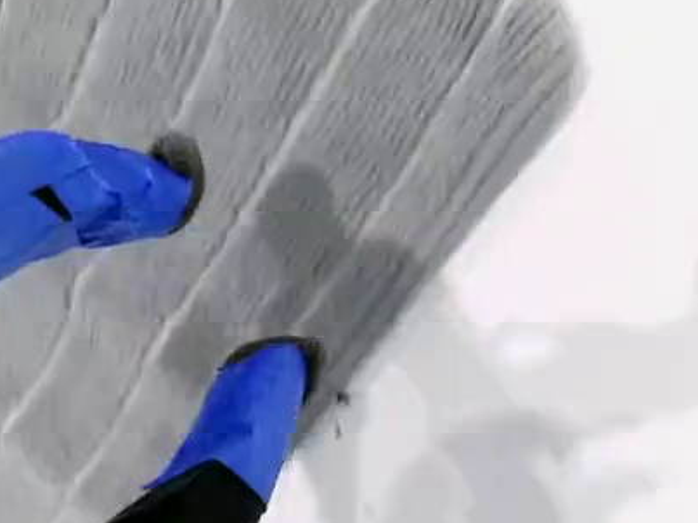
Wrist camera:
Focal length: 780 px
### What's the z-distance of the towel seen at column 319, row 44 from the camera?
15.5 cm

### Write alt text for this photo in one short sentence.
Two blue gripper fingers with dark tips hover over a grey cloth on a white surface.

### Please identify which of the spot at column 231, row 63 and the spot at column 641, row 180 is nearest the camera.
the spot at column 641, row 180

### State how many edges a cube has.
12 edges

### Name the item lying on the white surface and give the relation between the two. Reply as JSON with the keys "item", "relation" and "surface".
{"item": "grey cloth", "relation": "on", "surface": "white surface"}

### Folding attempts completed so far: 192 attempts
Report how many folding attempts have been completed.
192 attempts

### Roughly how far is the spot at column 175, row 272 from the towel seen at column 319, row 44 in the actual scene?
6.4 cm

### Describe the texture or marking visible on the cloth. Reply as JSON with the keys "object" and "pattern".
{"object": "cloth", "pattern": "ribbed, with roughly parallel diagonal lines"}

